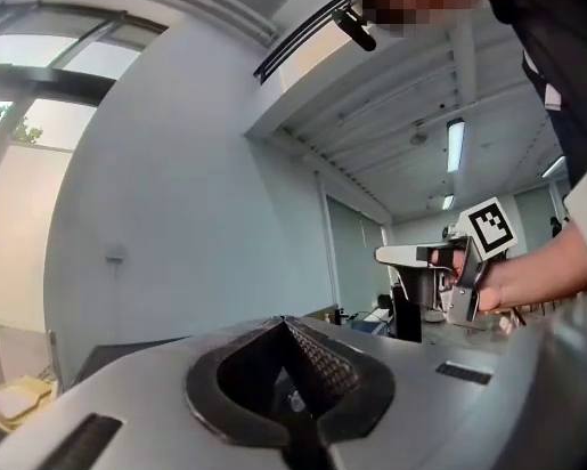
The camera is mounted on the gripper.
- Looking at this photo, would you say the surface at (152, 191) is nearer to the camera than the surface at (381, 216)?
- yep
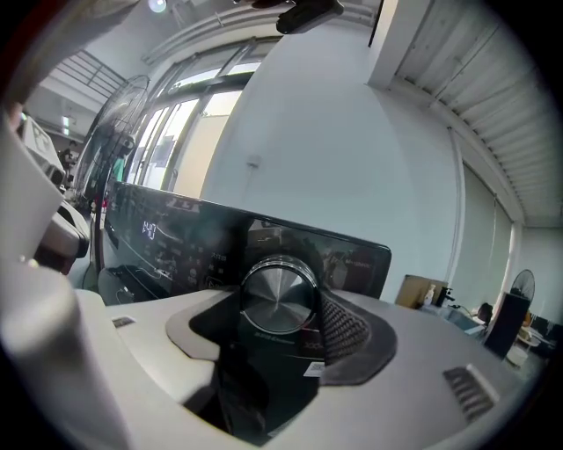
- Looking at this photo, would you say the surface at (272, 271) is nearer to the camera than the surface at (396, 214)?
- yep
